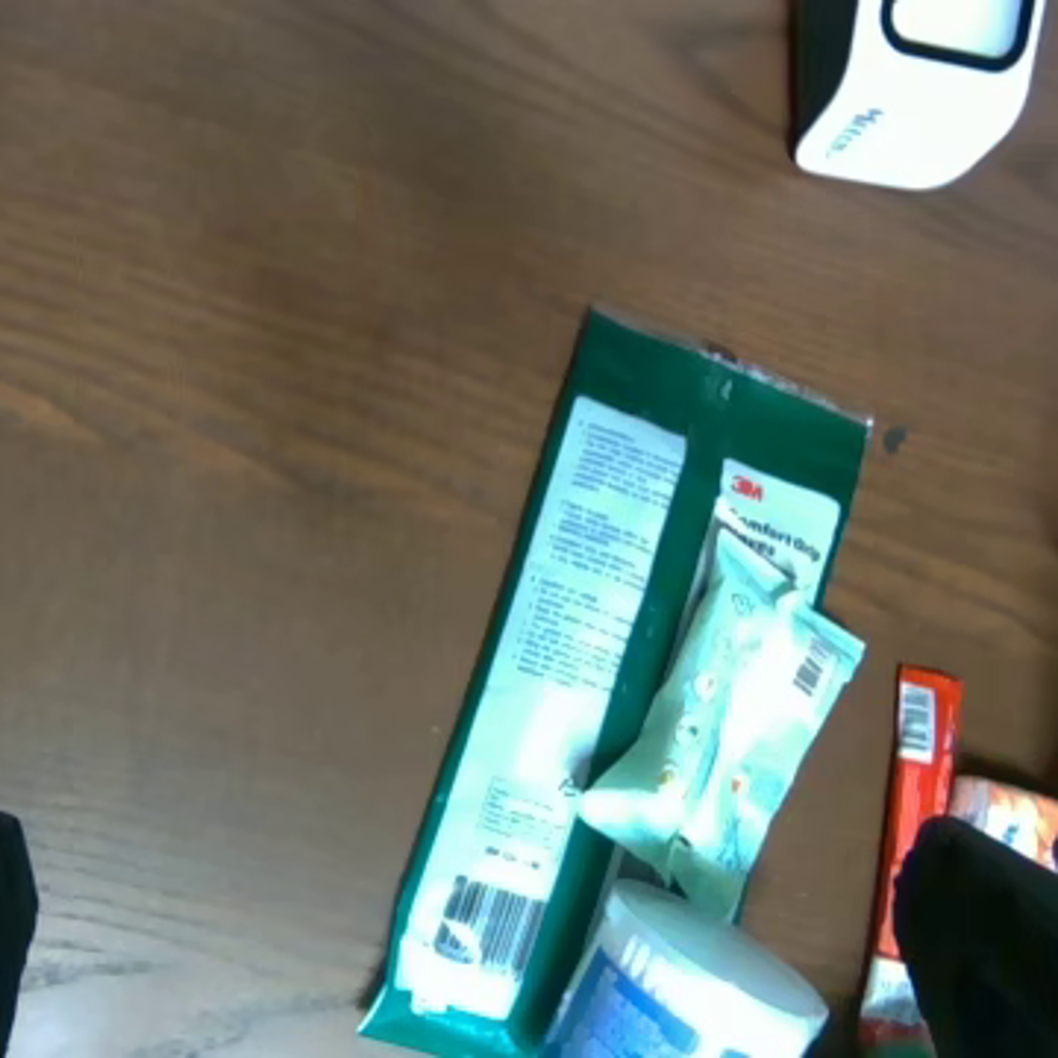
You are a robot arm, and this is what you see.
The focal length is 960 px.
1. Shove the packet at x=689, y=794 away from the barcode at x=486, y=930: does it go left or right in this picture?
right
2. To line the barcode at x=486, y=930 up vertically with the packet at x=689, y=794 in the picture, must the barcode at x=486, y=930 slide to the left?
no
